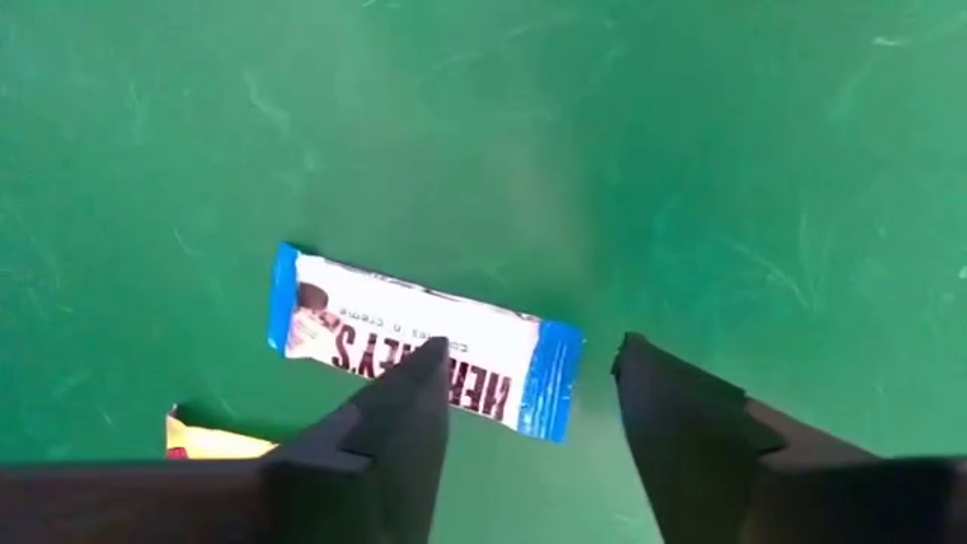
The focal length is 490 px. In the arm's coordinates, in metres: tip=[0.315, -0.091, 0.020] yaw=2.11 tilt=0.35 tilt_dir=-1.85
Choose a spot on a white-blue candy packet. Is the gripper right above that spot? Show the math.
White-blue candy packet: pixel (425, 315)
Where the gripper would land: (552, 332)
Error right in the picture: about -0.037 m
Error up in the picture: about 0.003 m
Picture right, in the arm's axes = (cos(yaw), sin(yaw)) = (cos(2.11), sin(2.11)) = (-0.513, 0.858)
Picture up, in the arm's axes = (-sin(yaw), cos(yaw)) = (-0.858, -0.513)
Move = error right * picture right + error up * picture up = -0.037 * (-0.513, 0.858) + 0.003 * (-0.858, -0.513) = (0.016, -0.033) m
New position = tip + move = (0.315, -0.091) + (0.016, -0.033) = (0.331, -0.124) m
Length of the move = sqrt(0.016^2 + (-0.033)^2) = 0.037 m
Lined up (within 0.02 m)? 0.037 >= 0.02, so no
